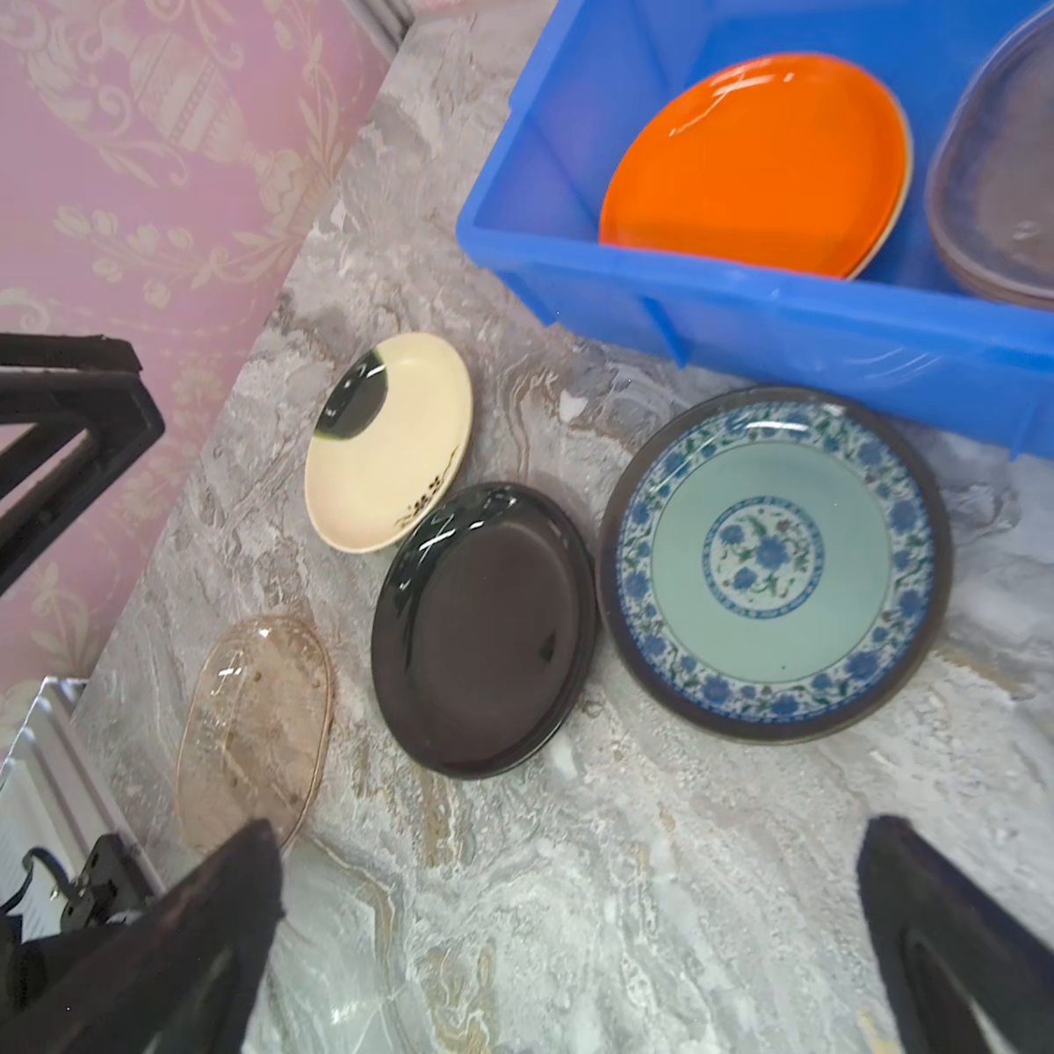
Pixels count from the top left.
<question>To centre the brownish translucent plate at <255, 737> in a zoomed-in view, which direction should the image itself be dragged, right or left?</question>
<answer>right</answer>
<question>With x growing to the right, is centre_x minus the teal-patterned plate at <776, 568>'s x greater than zero?</question>
<answer>no</answer>
